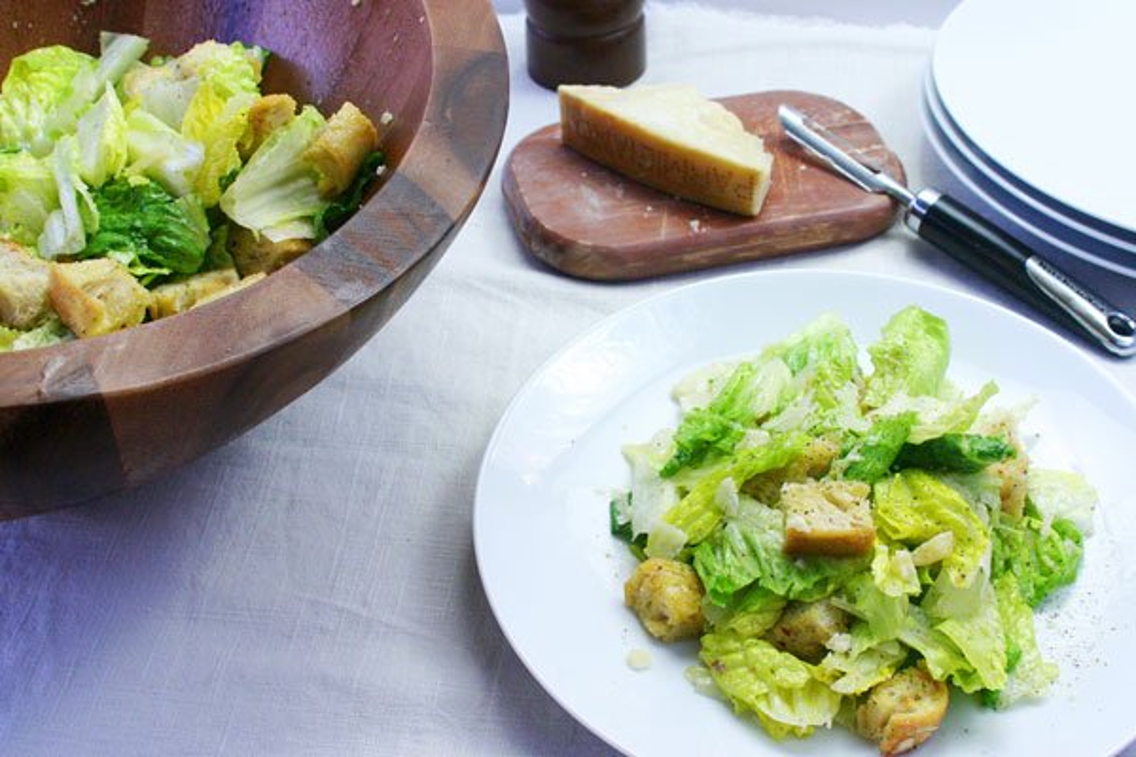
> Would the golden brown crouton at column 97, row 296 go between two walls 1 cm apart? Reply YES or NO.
NO.
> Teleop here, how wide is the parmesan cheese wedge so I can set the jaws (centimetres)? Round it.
5 cm.
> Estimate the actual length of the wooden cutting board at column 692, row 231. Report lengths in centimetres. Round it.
19 cm.
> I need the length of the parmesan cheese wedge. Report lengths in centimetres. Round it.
11 cm.
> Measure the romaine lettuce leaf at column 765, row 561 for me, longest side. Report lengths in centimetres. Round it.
6 cm.
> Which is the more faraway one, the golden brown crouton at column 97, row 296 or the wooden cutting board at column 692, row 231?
The wooden cutting board.
